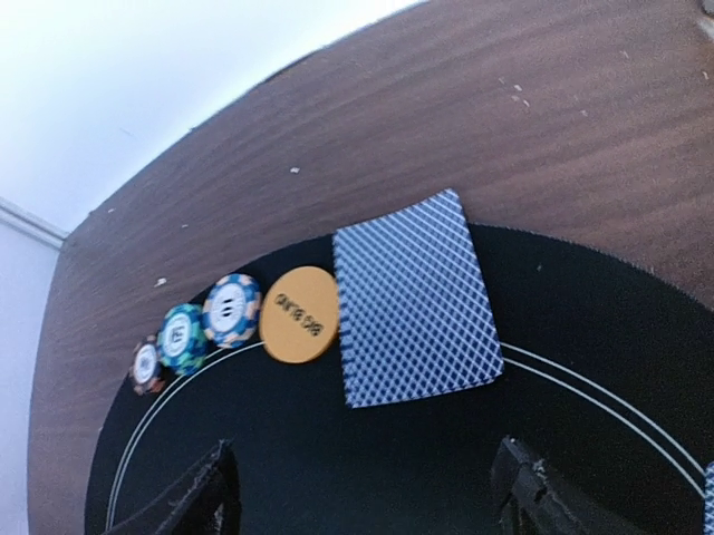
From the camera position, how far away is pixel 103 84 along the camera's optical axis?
1.005 ft

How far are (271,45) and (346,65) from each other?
0.338 ft

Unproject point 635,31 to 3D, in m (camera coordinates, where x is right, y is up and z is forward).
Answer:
(0.160, 0.137, 0.153)

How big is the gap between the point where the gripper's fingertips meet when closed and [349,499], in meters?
0.06

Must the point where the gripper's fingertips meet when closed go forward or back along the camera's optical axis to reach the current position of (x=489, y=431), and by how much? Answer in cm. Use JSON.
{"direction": "forward", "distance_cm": 3.1}

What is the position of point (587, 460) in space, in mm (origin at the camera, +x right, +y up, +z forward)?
(77, -67, 102)

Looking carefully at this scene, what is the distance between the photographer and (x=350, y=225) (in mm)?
195

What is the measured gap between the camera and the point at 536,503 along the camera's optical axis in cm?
6.7

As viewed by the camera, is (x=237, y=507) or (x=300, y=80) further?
(x=300, y=80)

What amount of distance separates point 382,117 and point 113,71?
30.2 cm

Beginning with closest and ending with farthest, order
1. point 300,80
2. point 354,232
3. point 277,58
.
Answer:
point 354,232, point 300,80, point 277,58

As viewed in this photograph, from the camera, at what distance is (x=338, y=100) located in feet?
0.80

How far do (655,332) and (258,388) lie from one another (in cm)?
17.8

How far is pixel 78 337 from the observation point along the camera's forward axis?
0.32 metres

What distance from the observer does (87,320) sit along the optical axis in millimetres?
324

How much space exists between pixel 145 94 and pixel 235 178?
19.3 cm

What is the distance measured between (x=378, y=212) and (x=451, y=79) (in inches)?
3.77

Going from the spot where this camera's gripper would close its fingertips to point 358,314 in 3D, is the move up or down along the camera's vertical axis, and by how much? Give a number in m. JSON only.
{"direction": "up", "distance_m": 0.033}

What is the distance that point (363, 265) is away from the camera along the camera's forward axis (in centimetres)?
17.4

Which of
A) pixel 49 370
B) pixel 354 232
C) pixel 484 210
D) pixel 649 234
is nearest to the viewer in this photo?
pixel 649 234

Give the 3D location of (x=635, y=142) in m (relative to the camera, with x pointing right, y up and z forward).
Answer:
(0.124, 0.056, 0.135)

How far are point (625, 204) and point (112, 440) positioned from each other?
0.36 meters

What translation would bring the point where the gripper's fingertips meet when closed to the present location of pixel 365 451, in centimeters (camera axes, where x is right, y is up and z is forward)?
(-0.1, -2.2, 5.0)

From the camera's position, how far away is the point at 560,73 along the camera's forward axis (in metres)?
0.17

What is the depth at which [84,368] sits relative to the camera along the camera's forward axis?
11.60 inches

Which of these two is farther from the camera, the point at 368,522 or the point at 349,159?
the point at 349,159

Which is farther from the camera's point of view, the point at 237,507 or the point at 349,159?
the point at 349,159
